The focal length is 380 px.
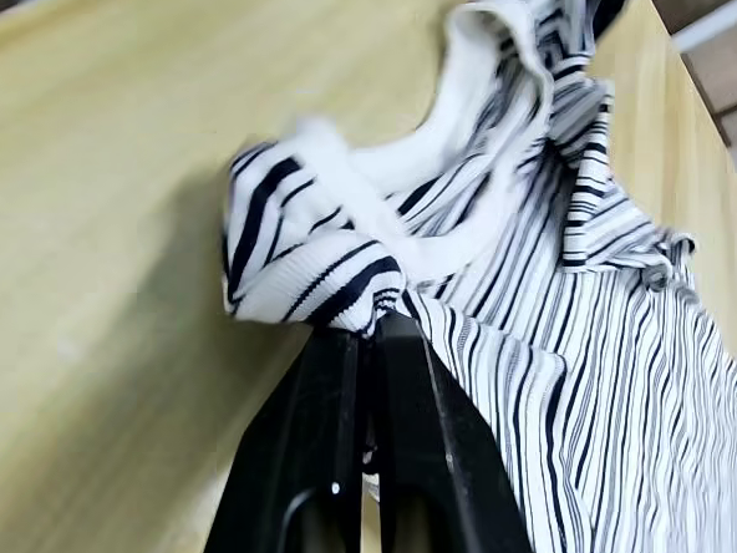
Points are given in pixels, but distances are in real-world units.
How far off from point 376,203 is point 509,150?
100 millimetres

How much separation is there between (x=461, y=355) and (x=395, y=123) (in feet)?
0.31

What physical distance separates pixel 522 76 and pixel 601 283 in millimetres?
122

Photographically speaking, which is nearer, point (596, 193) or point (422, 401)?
point (422, 401)

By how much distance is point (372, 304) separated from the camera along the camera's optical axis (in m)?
0.08

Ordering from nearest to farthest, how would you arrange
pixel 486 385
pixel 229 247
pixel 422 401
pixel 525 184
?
1. pixel 422 401
2. pixel 229 247
3. pixel 486 385
4. pixel 525 184

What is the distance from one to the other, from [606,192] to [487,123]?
0.324 ft

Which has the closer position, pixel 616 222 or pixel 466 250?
pixel 466 250

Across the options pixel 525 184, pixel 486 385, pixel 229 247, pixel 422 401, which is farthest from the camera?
pixel 525 184

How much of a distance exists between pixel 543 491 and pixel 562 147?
0.573 feet

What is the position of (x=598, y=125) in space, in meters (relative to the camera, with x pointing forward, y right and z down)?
(0.201, 0.121, -0.079)

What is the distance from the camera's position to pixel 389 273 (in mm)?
80

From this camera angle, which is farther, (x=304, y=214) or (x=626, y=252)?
(x=626, y=252)

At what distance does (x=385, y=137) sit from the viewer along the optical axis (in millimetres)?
153

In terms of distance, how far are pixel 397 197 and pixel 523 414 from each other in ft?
0.32

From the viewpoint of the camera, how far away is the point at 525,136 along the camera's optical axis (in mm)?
193

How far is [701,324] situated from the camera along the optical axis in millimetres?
278

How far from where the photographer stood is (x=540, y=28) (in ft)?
0.63

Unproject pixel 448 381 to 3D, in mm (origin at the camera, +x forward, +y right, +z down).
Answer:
(67, 14, 19)

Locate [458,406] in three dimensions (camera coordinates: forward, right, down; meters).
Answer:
(0.062, 0.015, 0.022)

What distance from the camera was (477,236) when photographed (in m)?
0.16

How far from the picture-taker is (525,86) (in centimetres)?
19.4

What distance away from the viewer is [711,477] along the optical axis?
237 millimetres
